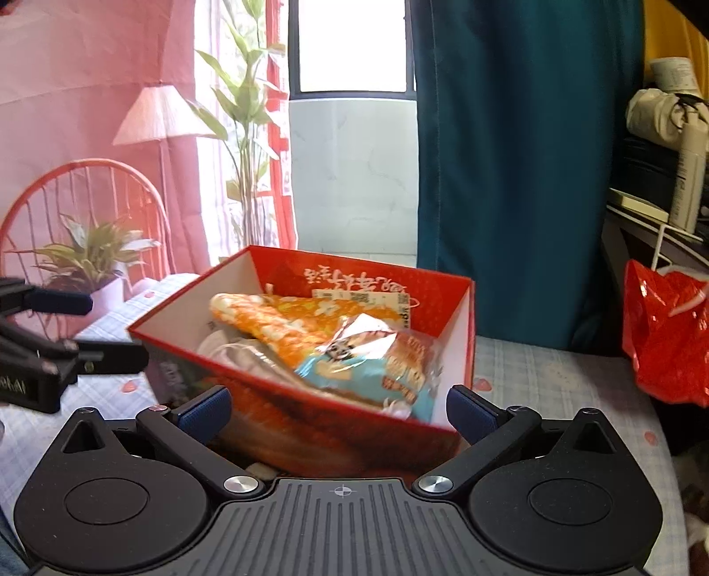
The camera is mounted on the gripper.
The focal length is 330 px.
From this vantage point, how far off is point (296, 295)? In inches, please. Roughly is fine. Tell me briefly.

Its depth is about 18 inches.

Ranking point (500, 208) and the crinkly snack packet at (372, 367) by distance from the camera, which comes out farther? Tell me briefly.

Point (500, 208) is the farther one.

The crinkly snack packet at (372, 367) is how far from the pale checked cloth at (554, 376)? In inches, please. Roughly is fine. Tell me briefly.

Best guess: 12 inches.

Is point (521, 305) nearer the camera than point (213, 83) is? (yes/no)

Yes.

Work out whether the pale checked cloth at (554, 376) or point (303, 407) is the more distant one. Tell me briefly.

The pale checked cloth at (554, 376), it's more distant.

